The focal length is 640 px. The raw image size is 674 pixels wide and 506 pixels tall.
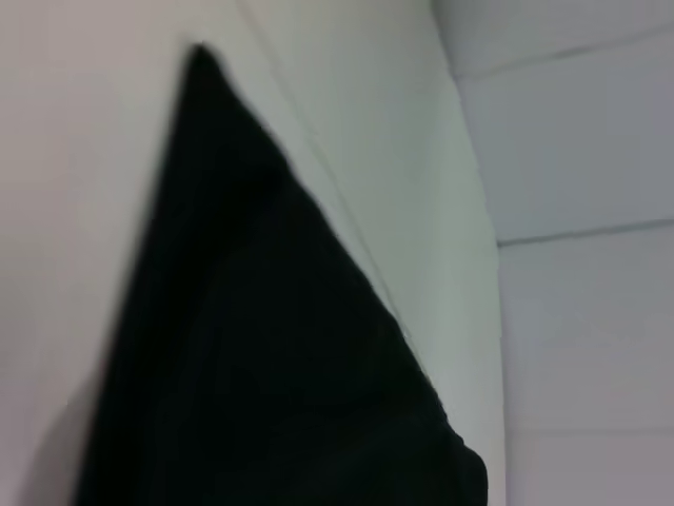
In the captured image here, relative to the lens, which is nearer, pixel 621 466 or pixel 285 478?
pixel 285 478

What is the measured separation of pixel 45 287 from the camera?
18.6 centimetres

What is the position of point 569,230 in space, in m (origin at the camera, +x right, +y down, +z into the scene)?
(0.438, -0.048, 1.181)

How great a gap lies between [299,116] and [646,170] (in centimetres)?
85.8

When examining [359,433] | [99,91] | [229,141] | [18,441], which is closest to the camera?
[18,441]

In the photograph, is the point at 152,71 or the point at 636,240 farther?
the point at 636,240

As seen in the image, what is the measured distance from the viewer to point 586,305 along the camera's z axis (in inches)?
43.21

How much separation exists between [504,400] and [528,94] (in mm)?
485

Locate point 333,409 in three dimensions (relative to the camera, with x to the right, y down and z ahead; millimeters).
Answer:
(2, 87, 364)

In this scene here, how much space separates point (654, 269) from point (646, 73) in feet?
1.105

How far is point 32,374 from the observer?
0.177m

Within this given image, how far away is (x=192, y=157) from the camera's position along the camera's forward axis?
26.3 centimetres

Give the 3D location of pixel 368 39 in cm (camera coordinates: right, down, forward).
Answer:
(3.3, -18.8, 55.9)

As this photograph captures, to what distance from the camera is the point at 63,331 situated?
18.9 cm

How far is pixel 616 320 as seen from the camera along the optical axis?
1.060m

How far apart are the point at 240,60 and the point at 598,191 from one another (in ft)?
3.048

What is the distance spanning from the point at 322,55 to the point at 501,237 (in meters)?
0.853

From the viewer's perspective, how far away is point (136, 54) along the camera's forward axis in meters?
0.245

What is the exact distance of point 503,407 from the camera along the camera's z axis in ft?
3.371

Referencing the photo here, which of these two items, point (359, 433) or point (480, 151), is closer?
point (359, 433)

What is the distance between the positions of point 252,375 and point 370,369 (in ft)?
0.526

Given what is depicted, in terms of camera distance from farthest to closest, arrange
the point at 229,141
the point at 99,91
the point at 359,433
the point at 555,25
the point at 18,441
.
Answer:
the point at 555,25
the point at 359,433
the point at 229,141
the point at 99,91
the point at 18,441

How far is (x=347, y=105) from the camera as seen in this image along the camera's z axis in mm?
477
